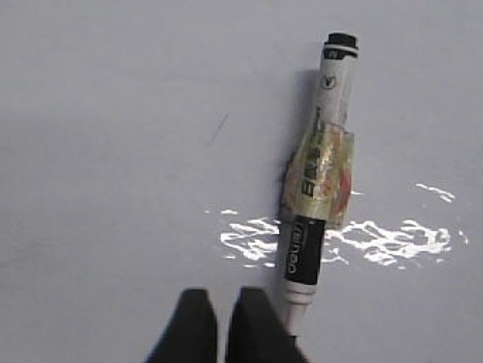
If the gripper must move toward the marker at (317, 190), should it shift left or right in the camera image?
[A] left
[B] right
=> B
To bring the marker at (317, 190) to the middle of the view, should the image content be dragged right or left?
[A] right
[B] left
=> B
